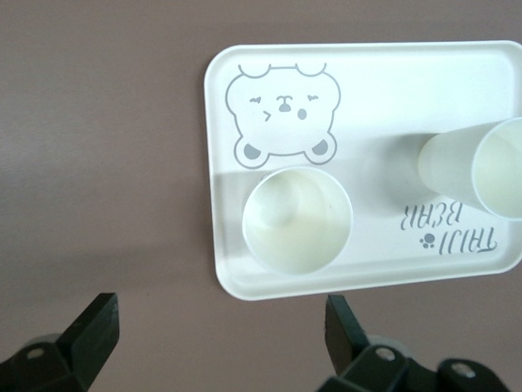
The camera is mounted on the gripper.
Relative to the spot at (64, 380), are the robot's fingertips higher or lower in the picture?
Higher.
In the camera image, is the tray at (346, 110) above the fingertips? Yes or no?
Yes.
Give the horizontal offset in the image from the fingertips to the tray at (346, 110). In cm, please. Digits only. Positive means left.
-10.3
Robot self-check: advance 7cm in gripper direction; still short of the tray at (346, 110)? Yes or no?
Yes.
